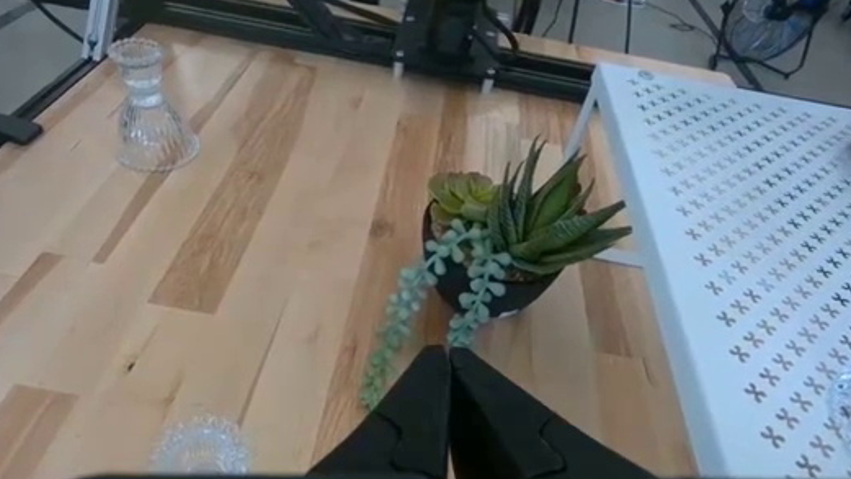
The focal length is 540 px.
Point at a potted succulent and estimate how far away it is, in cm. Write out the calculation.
Location: (507, 232)
Opposite edges: (428, 208), (501, 315)
Apparent span = √((501 - 428)² + (315 - 208)²) = 130 px
True span ≈ 8.6 cm
Depth = focal length × true span / apparent span = 540 × 8.6 / 130 = 35.7 cm
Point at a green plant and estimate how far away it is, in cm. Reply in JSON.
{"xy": [544, 228], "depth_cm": 31.4}
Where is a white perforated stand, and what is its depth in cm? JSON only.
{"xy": [776, 234], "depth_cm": 24.1}
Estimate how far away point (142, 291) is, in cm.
36.0
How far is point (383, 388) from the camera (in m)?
0.33
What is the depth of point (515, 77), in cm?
62.6
